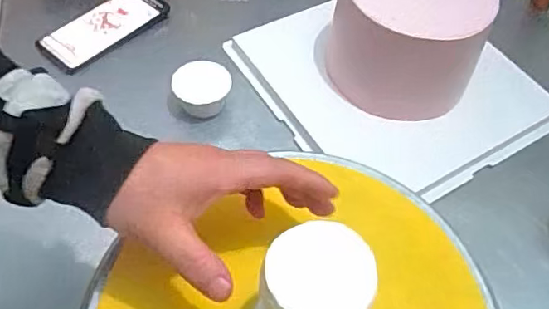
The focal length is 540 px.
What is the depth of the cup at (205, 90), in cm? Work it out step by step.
Opposite edges: (170, 88), (231, 88)
Actual size ≈ 7.3 cm
Apparent size = 231 - 170 = 61 px
Distance = focal length · actual size / apparent size = 540 · 7.3 / 61 = 64.6 cm
